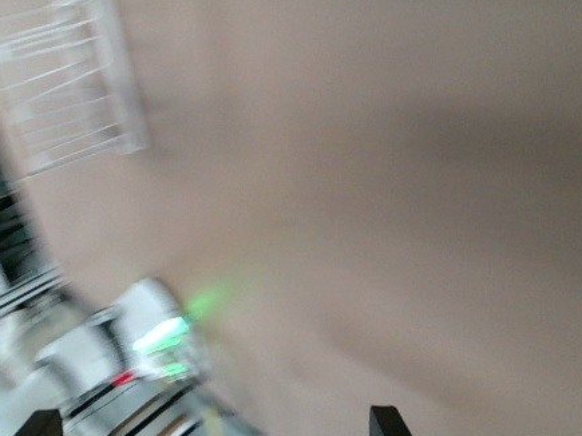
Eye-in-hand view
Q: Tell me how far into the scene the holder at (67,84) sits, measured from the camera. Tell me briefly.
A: Looks like 88.8 cm.
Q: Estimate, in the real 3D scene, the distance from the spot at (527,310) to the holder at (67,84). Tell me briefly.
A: Approximately 79.9 cm.
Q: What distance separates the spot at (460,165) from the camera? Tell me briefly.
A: About 45.5 cm.
